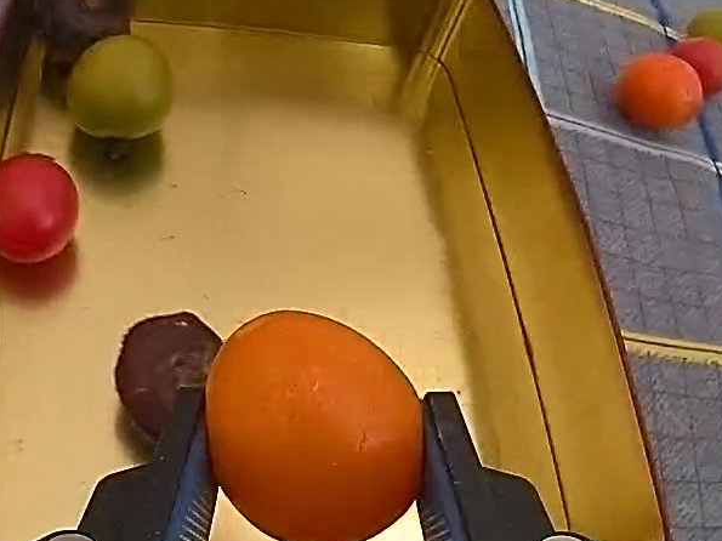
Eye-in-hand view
In which direction, left or right, would the dark fruit near <170, 349> travel across the frame if it were taken away from the middle?
(1) left
(2) right
(1)
After rotating the photo 90 degrees clockwise, is the orange near <311, 415> higher or lower than the dark fruit near <170, 349>?
(1) higher
(2) lower
(2)
If the arm must grab whichever item is horizontally nearer the right edge of the image, which does it take, the green fruit near <123, 81> or the orange near <311, 415>?
(1) the orange
(2) the green fruit
(1)
When painting this scene from back to front, would the green fruit near <123, 81> be painted after the orange near <311, 415>?
(1) yes
(2) no
(2)
With x increasing rightward, is the step dx from the image centre to the green fruit near <123, 81> positive?
(1) yes
(2) no
(2)
